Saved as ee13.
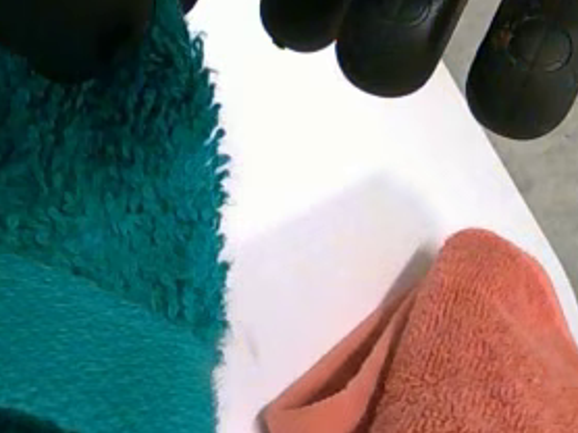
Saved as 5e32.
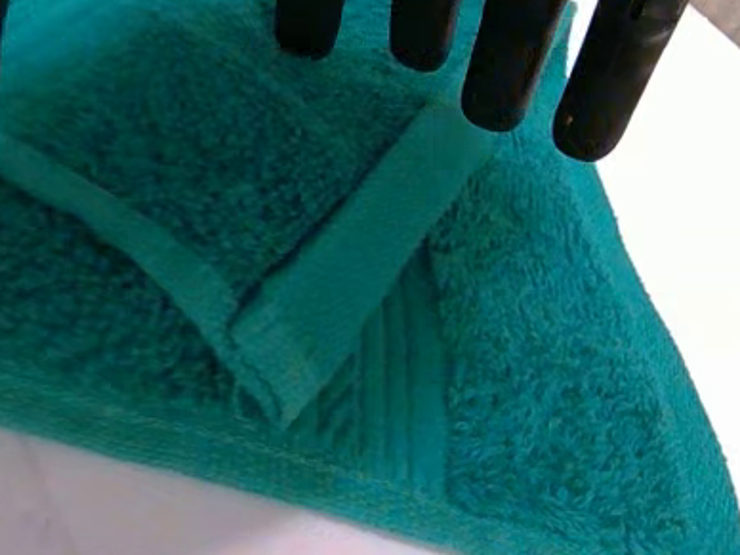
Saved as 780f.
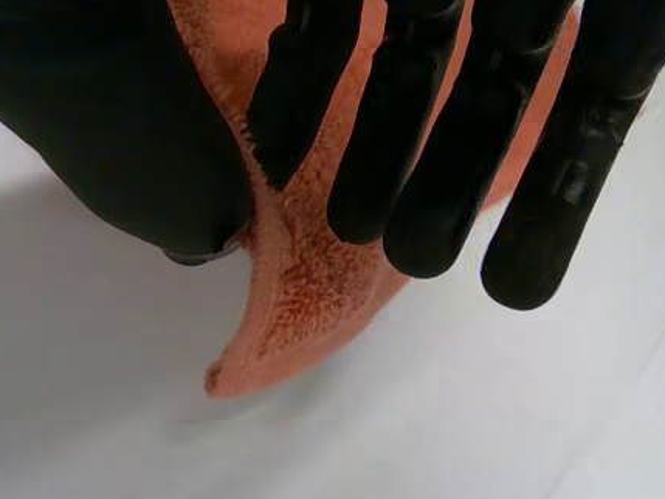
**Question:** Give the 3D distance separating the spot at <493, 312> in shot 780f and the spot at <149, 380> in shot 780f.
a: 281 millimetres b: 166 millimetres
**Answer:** b

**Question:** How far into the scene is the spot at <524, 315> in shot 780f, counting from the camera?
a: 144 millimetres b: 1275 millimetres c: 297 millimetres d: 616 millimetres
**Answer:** c

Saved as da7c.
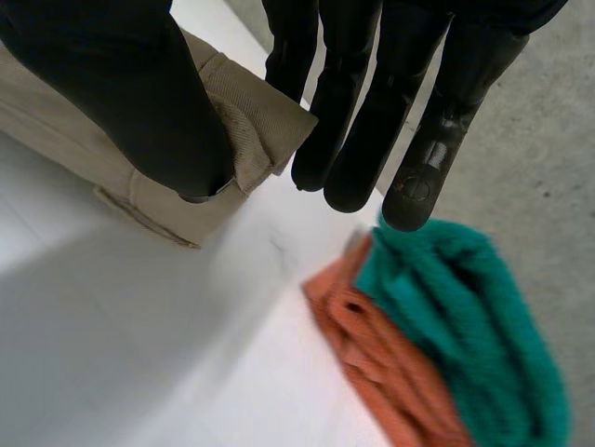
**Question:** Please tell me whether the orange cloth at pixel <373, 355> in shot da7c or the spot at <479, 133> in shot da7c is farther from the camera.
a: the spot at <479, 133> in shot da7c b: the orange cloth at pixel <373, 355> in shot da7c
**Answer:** a

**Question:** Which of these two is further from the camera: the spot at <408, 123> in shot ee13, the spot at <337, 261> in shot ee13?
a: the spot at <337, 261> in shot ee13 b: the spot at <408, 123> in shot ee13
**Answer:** b

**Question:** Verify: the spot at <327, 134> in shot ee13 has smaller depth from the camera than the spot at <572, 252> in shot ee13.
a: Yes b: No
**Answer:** a

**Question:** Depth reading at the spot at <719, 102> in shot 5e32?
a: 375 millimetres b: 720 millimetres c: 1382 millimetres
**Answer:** a

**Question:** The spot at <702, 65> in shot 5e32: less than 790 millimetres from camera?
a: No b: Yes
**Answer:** b

